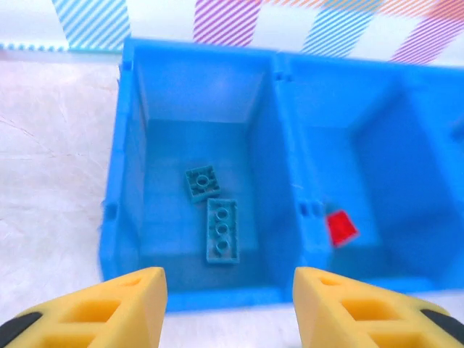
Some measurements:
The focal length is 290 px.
Prompt: To get the blue brick @ column 221, row 233 sliding toward the red lego @ column 342, row 228, which side of it do I hit, right or left, camera view?
Response: left

Prompt: In a left-right flipped copy of this picture, which side would the blue brick @ column 221, row 233 be on relative to the red lego @ column 342, row 228, right or left?
Response: right

